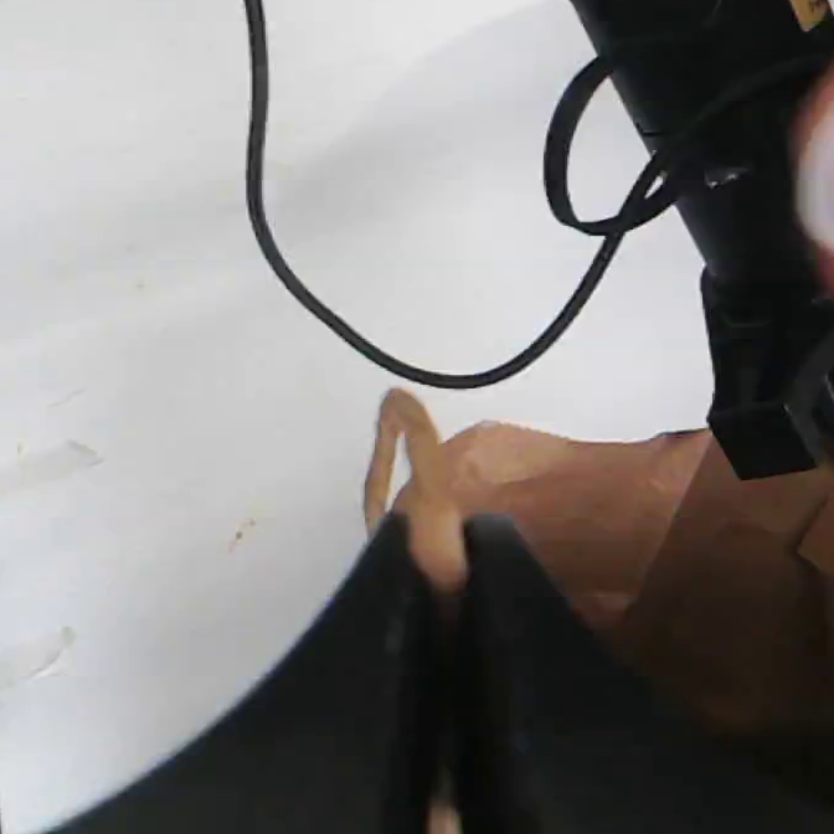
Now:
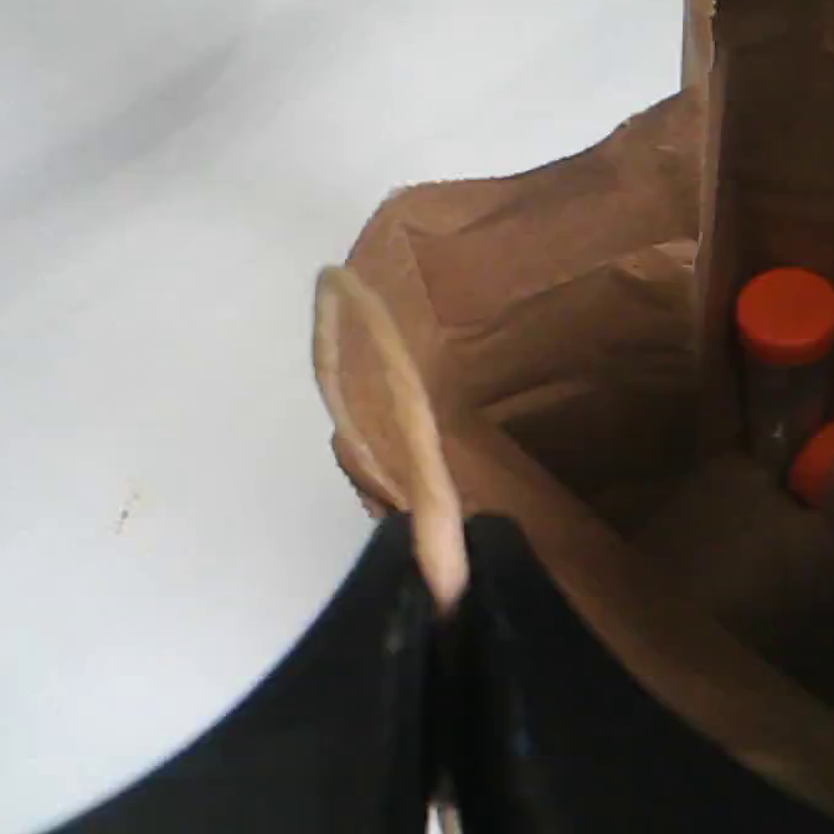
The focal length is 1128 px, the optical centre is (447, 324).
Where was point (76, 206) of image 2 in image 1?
[259, 232]
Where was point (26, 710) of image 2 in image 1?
[122, 680]
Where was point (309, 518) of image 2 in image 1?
hidden
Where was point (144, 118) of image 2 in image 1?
[337, 167]
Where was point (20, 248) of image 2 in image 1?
[203, 255]
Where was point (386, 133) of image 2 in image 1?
[543, 260]
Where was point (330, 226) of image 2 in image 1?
[473, 332]
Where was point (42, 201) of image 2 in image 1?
[231, 217]
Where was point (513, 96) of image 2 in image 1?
[662, 264]
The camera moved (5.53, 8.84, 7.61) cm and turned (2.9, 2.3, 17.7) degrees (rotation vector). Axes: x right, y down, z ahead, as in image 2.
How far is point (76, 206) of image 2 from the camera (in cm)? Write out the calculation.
Same point in image 1: (259, 232)
Lens distortion: small
With the camera's turn undone = (259, 232) rotated by (-2.9, -2.3, -17.7) degrees = (203, 357)
Parallax in y = 357 − 206 = 151 px
Pixels from centre = 357 − 324 = 33 px
Depth = (focal length × move down − pixels from centre × move ahead) / parallax = (1128 × 8.84 − 33 × 7.61) / 151 = (9971.52 − 251.13) / 151 = 9720.39 / 151 = 64.4 cm
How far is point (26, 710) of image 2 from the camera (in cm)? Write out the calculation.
Same point in image 1: (122, 680)
Lens distortion: small
With the camera's turn undone = (122, 680) rotated by (-2.9, -2.3, -17.7) degrees = (203, 839)
Parallax in x = 203 − 26 = 177 px
Pixels from centre = 203 − 447 = -244 px
Depth = (focal length × move right − pixels from centre × move ahead) / parallax = (1128 × 5.53 − (-244) × 7.61) / 177 = (6237.84 − (-1856.84)) / 177 = 8094.68 / 177 = 45.7 cm
